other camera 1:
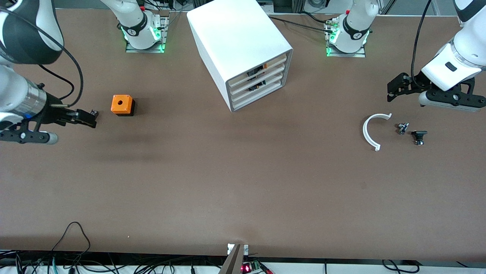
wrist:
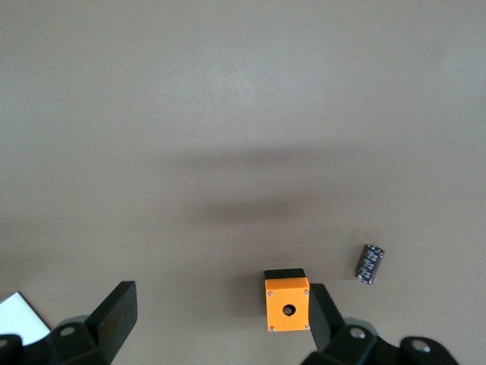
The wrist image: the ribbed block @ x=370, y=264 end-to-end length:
67 millimeters
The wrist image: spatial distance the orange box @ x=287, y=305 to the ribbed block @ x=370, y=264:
159 millimeters
